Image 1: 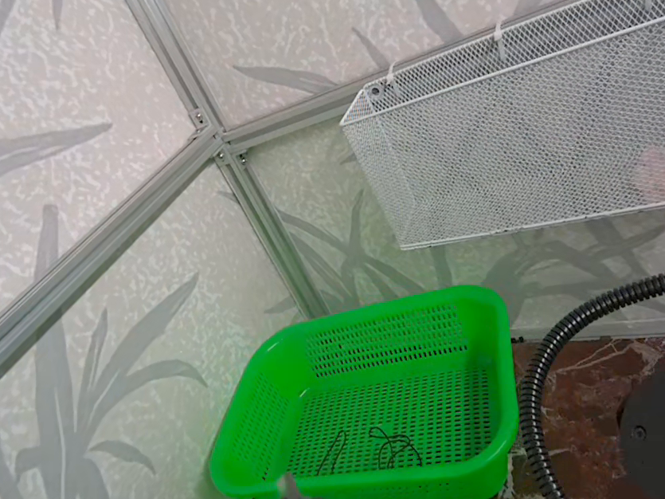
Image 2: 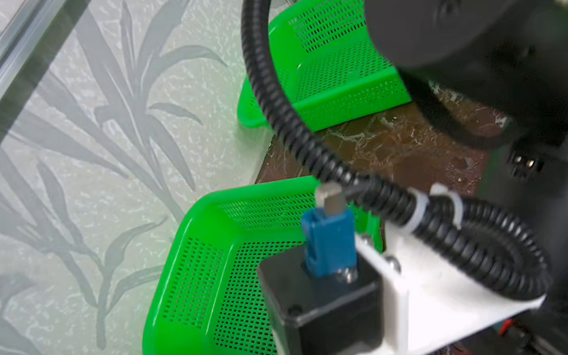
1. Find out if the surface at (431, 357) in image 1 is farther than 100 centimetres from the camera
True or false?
false
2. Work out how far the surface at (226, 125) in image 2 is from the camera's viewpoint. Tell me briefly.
Maybe 71.3 centimetres.
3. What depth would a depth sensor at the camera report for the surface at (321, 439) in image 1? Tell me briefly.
75.7 centimetres from the camera.
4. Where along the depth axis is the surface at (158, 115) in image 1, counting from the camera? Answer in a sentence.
The camera is 73.5 centimetres from the surface at (158, 115) in image 1.
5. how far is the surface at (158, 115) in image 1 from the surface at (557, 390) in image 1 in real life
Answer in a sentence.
It's about 61.4 centimetres.
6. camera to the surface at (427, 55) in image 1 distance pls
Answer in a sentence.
Its depth is about 62.1 centimetres.
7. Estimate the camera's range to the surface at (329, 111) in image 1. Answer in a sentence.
I'd estimate 70.4 centimetres.
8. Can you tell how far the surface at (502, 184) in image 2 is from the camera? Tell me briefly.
About 12.8 centimetres.
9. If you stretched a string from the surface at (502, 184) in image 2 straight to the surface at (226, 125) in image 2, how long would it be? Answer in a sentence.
It comes to 62.4 centimetres.
